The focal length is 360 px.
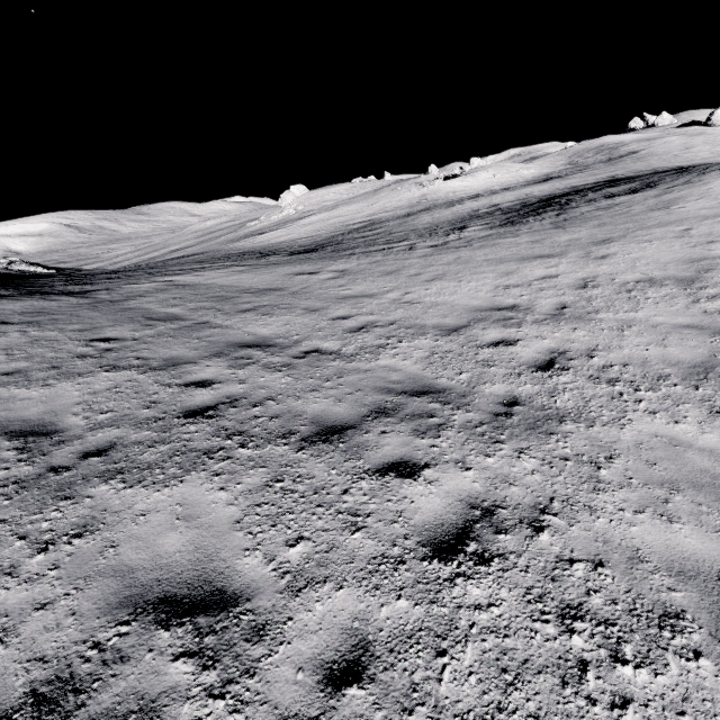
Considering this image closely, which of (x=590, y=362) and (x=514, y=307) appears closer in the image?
(x=590, y=362)

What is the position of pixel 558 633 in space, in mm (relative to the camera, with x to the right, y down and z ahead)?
(1482, 2045, 2688)

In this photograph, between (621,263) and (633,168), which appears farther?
(633,168)

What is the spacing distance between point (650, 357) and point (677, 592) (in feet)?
14.7

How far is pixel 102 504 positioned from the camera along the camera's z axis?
3881 mm

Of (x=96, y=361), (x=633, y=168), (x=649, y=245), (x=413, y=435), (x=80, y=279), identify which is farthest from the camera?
(x=633, y=168)

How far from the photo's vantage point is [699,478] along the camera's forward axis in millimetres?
3980

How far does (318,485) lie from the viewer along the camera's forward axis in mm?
4047

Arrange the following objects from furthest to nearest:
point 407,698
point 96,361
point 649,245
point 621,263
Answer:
point 649,245, point 621,263, point 96,361, point 407,698

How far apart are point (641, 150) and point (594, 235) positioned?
141 ft

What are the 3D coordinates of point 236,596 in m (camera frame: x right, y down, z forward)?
(-1.02, 1.96, 2.98)

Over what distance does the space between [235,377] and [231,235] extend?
179 ft

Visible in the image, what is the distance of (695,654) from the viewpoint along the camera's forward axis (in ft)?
8.36

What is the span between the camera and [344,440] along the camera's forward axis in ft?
15.7

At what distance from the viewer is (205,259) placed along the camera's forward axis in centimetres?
2861

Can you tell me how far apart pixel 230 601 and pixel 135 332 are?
8304mm

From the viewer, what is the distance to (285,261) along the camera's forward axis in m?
20.7

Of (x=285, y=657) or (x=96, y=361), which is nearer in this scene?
(x=285, y=657)

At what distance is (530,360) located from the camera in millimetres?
6512

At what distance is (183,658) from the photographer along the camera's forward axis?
2.61 metres

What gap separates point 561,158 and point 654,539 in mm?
63016

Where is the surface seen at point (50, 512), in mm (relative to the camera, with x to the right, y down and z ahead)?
(-3276, 1611, 3805)

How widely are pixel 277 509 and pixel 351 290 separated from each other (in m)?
8.91
